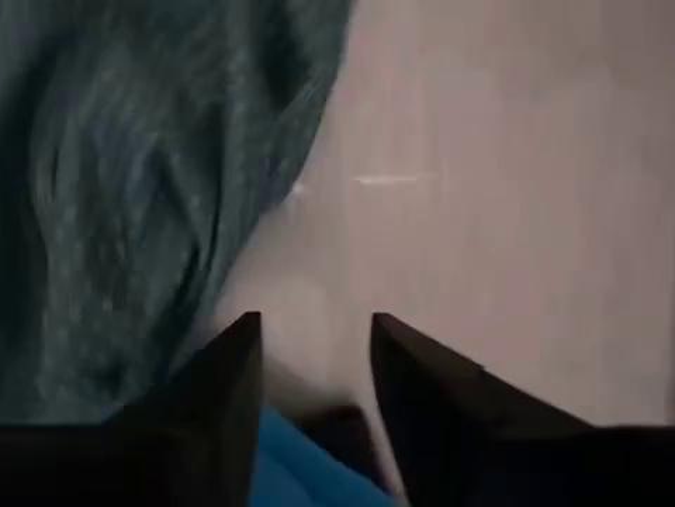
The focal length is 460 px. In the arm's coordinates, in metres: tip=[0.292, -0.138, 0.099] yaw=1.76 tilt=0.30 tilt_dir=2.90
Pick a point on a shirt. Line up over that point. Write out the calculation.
Shirt: at (42, 211)
Going straight down, the gripper lands at: (280, 284)
Offset right in the picture ≈ -0.099 m
Offset up in the picture ≈ 0.032 m
Picture right, in the arm's axes = (cos(yaw), sin(yaw)) = (cos(1.76), sin(1.76)) = (-0.188, 0.982)
Picture up, in the arm's axes = (-sin(yaw), cos(yaw)) = (-0.982, -0.188)
Move = offset right × picture right + offset up × picture up = -0.099 × (-0.188, 0.982) + 0.032 × (-0.982, -0.188) = (-0.013, -0.103) m
Goal = tip + move = (0.292, -0.138) + (-0.013, -0.103) = (0.279, -0.241) m
Length of the move = √((-0.013)² + (-0.103)²) = 0.104 m
Lined up already (within 0.02 m)? 0.104 ≥ 0.02, so no
